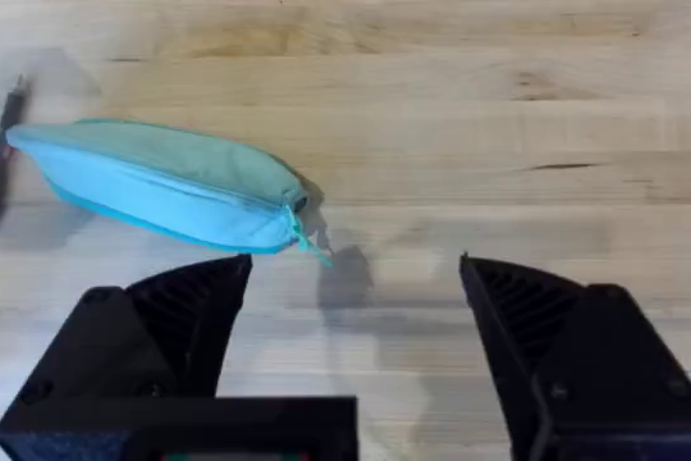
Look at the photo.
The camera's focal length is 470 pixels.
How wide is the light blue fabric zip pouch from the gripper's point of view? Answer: about 0.084 m
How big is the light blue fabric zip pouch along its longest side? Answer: about 0.214 m
